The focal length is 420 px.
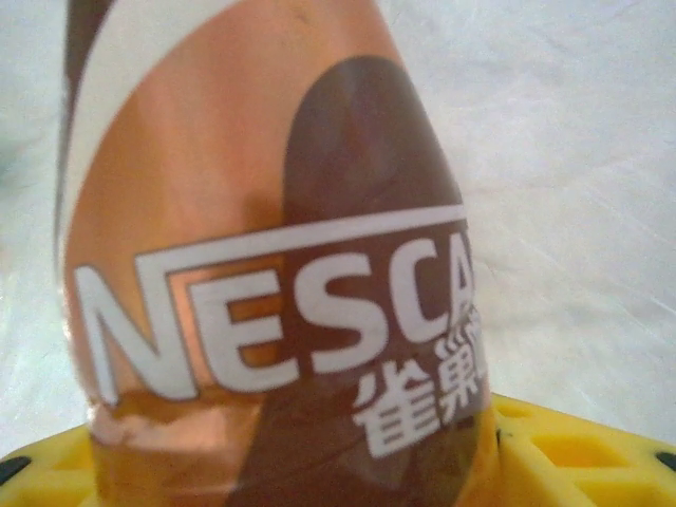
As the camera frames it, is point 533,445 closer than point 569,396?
Yes

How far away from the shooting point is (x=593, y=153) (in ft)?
0.369

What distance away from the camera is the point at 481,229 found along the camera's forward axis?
121 mm

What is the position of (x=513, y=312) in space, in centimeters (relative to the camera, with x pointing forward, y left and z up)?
(12.4, -5.4, -1.7)

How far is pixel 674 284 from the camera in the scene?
11.5 centimetres

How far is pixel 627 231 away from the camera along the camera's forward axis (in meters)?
0.114

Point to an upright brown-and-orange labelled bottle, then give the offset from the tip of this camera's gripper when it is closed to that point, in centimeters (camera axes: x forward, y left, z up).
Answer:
[264,264], offset (-4.4, 0.9, 3.4)

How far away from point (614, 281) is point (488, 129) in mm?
56

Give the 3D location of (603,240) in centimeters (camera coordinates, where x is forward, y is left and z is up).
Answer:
(11.6, -7.6, 0.4)

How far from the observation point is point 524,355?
0.125 meters

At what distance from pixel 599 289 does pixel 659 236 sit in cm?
2.1

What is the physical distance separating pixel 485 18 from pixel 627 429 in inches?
4.98

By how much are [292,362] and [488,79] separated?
10.1 cm

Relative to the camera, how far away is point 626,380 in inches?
4.77

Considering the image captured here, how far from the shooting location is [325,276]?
0.165 feet

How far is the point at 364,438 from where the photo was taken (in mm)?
51

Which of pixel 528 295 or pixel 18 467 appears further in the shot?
pixel 528 295
